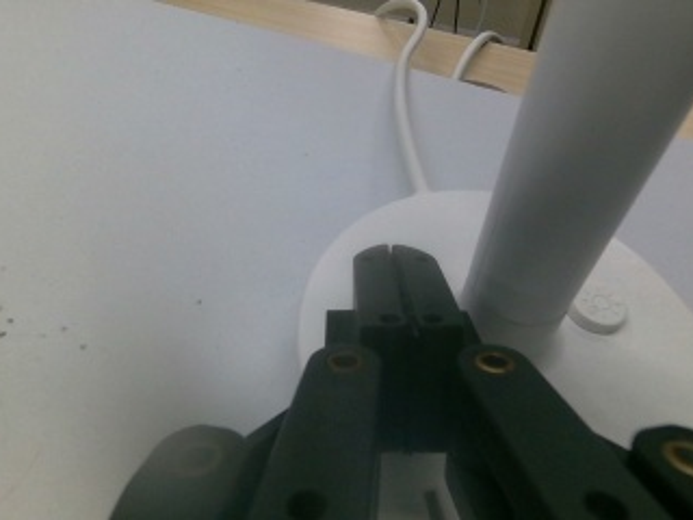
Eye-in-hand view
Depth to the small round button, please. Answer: The range from the camera to the small round button is 0.113 m.
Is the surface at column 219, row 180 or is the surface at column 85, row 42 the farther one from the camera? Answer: In terms of distance to the camera, between the surface at column 219, row 180 and the surface at column 85, row 42 the larger belongs to the surface at column 85, row 42.
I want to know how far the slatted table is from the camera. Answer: I can't see the slatted table here.
